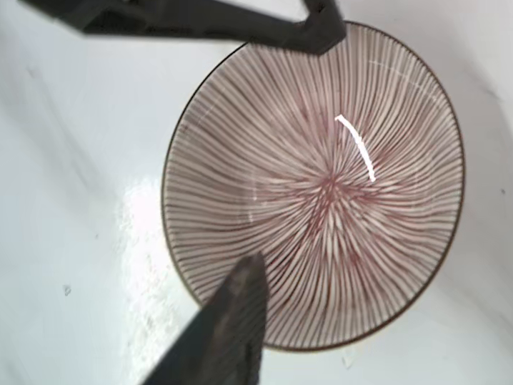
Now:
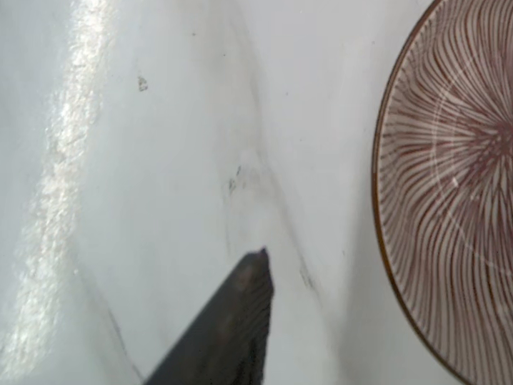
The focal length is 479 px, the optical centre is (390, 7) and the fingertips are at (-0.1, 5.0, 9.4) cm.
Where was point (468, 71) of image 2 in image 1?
[280, 156]
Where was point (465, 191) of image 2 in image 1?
[307, 242]
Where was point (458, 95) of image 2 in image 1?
[279, 176]
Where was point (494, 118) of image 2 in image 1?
[315, 180]
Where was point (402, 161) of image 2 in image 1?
[240, 239]
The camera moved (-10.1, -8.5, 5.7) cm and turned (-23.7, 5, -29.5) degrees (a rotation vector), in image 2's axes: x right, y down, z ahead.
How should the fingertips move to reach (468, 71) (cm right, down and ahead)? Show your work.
Same point in image 1: (280, 156)
Lens distortion: small
Without the rotation = (280, 156) rotated by (23.7, -5, 29.5) degrees = (229, -122)
Shift in x = 229 - 468 = -239 px
Pixels from centre = 229 - 390 = -161 px
Depth = (focal length * move right - pixels from centre * move ahead) / shift = (479 * (-10.1) - (-161) * 5.7) / (-239) = (-4837.9 - (-917.7)) / (-239) = -3920.2 / (-239) = 16.4 cm
Right of the camera: about 2.7 cm
Down from the camera: about 2.0 cm
From the fingertips = (right, down, depth) - fingertips = (2.7, 2.0, 16.4) - (-0.1, 5.0, 9.4) = (2.8, -3.0, 7.0) cm
Would closing now pinch that exact spot? no
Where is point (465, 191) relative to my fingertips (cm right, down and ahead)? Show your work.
Same point in image 1: (307, 242)
Lens distortion: small
Without the rotation = (307, 242) rotated by (23.7, -5, 29.5) degrees = (222, -37)
Shift in x = 222 - 465 = -243 px
Pixels from centre = 222 - 390 = -168 px
Depth = (focal length * move right - pixels from centre * move ahead) / shift = (479 * (-10.1) - (-168) * 5.7) / (-243) = (-4837.9 - (-957.6)) / (-243) = -3880.3 / (-243) = 16.0 cm
Right of the camera: about 2.5 cm
Down from the camera: about 5.8 cm
From the fingertips = (right, down, depth) - fingertips = (2.5, 5.8, 16.0) - (-0.1, 5.0, 9.4) = (2.6, 0.8, 6.6) cm
Would closing now pinch that exact spot? no
